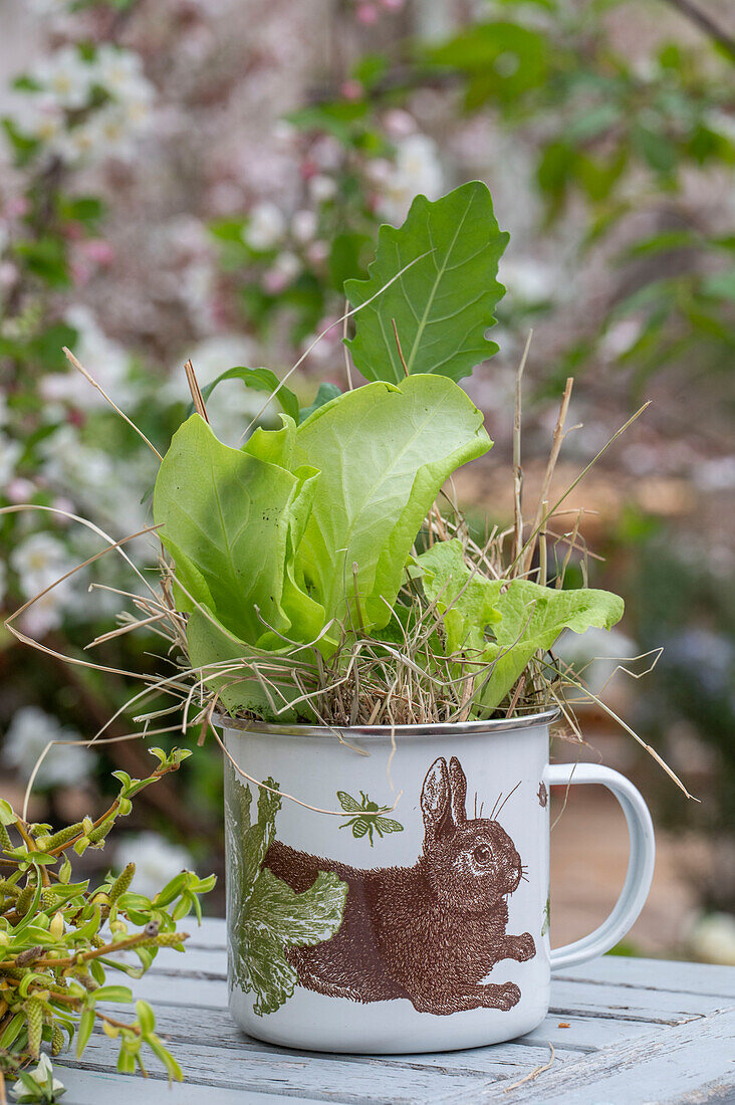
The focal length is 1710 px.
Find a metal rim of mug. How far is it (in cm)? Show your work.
Pixel: (388, 729)
Opposite edges: (216, 722), (557, 716)
Apparent span = √((557 − 216)² + (722 − 716)²) = 341 px
Physical span ≈ 8.9 cm
Distance from the camera = focal length × physical span / apparent span = 1710 × 8.9 / 341 = 44.6 cm
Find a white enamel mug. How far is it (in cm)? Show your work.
Pixel: (402, 881)
Opposite edges: (229, 907), (654, 848)
Apparent span = √((654 − 229)² + (907 − 848)²) = 429 px
Physical span ≈ 11.3 cm
Distance from the camera = focal length × physical span / apparent span = 1710 × 11.3 / 429 = 45.0 cm
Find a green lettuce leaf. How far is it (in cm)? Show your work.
Pixel: (377, 486)
Opposite edges: (326, 617), (424, 376)
Apparent span = √((424 − 326)² + (617 − 376)²) = 260 px
Physical span ≈ 6.9 cm
Distance from the camera = focal length × physical span / apparent span = 1710 × 6.9 / 260 = 45.4 cm
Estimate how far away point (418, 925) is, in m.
0.445
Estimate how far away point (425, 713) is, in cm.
45.1
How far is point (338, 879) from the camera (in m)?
0.446
